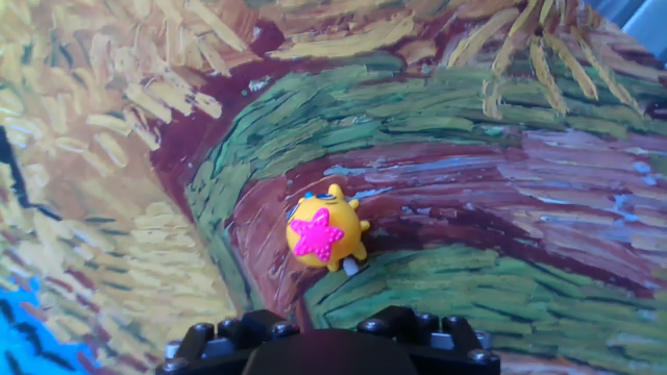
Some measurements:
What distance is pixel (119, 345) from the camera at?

34.1 cm

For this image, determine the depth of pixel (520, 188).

32.4 cm

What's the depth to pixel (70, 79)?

35.6 cm

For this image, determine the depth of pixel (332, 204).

27.5 cm

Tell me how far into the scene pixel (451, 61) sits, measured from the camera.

33.4 cm

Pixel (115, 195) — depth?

34.7 cm

